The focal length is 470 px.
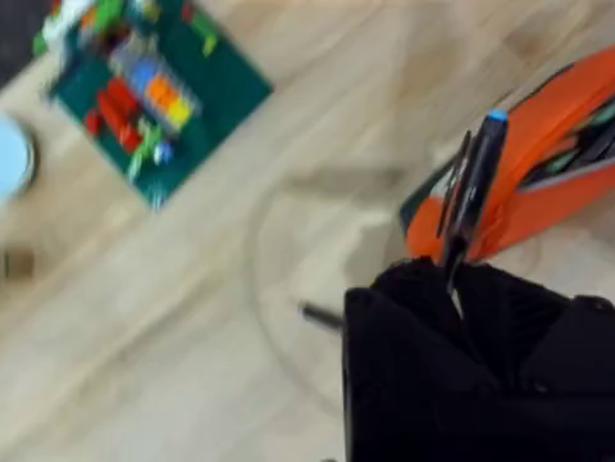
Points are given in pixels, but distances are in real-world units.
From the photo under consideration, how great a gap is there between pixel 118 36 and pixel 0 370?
1.137 ft

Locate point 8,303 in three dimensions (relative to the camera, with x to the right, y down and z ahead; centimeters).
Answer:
(-29.7, 7.2, 48.2)

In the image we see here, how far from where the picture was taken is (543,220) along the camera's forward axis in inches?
13.95

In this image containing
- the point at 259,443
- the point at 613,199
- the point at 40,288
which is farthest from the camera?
the point at 40,288

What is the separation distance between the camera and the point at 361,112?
0.431m

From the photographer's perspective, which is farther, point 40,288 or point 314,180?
point 40,288

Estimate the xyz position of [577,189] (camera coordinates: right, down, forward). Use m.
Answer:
(0.202, -0.031, 0.338)

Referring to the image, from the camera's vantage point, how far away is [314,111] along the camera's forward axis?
1.436 feet

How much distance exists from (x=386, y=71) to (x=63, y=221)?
13.55 inches

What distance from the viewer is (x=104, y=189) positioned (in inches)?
18.42

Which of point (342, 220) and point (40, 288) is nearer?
point (342, 220)

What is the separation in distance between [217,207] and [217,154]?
50 mm

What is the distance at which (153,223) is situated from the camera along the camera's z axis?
1.510ft

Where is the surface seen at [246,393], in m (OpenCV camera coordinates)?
(-0.057, 0.153, 0.444)

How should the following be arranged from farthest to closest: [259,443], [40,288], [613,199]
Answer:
[40,288] → [259,443] → [613,199]

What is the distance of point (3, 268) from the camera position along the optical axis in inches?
17.48

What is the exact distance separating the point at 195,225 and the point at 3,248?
199 mm

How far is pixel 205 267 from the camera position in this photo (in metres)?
0.452

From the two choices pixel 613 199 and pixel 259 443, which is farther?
pixel 259 443

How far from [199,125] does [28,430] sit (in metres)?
0.345

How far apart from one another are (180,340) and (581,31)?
46.4cm

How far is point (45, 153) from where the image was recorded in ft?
1.565

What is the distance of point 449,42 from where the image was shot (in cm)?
42.0
